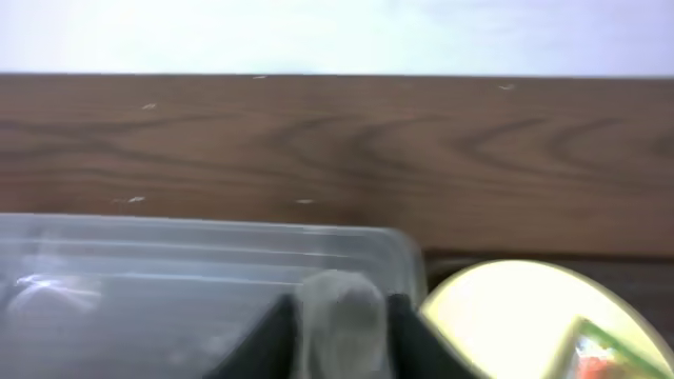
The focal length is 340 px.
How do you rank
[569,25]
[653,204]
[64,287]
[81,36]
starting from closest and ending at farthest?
1. [64,287]
2. [653,204]
3. [569,25]
4. [81,36]

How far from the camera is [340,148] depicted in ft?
1.12

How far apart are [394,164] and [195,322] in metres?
0.22

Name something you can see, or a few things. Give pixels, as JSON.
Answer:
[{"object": "crumpled white tissue", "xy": [339, 310]}]

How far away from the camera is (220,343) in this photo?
253 millimetres

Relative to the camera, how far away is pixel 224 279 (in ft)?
0.91

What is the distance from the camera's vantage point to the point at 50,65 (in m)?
0.40

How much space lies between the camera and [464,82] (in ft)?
1.27

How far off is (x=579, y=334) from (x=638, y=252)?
98 millimetres

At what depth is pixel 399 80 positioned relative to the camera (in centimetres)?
38.9

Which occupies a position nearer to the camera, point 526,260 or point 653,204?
point 526,260

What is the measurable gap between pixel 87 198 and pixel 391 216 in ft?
0.93

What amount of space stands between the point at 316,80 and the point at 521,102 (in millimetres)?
228

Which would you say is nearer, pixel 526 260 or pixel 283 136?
pixel 526 260

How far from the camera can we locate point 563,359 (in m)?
0.24

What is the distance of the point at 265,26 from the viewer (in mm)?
346

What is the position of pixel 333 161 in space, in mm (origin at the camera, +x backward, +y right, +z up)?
(-335, -6, 28)

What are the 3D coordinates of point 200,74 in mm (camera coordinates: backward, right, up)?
(-398, -163, 136)
